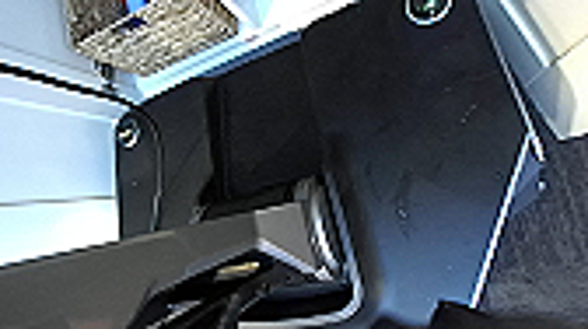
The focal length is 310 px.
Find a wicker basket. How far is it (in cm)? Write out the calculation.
Location: (138, 40)
Endpoints: (71, 38), (229, 38)
Size in pixels = 229 − 71 = 158 px
Real size ≈ 34.0 cm
Distance from the camera = focal length × real size / size in pixels = 310 × 34.0 / 158 = 66.7 cm
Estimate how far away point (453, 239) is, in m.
0.35
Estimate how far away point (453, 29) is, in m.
0.38
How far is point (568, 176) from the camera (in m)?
0.55
